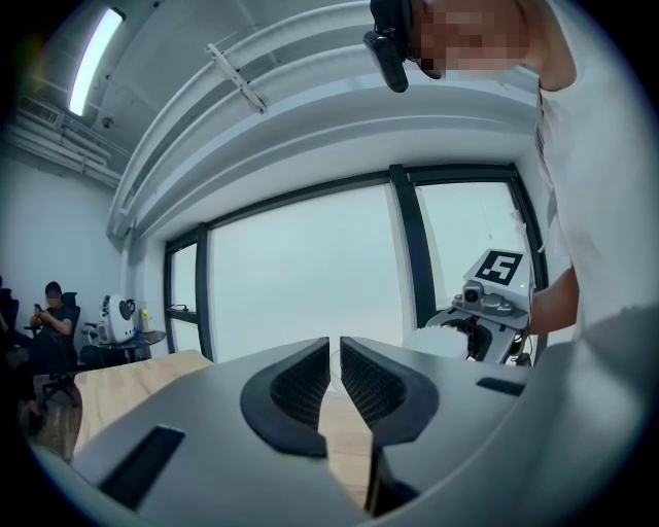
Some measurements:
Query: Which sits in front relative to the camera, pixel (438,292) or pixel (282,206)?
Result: pixel (438,292)
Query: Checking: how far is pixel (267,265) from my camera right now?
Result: 1078 millimetres
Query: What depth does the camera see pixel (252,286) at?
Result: 1095 millimetres
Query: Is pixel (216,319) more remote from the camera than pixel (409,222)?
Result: yes
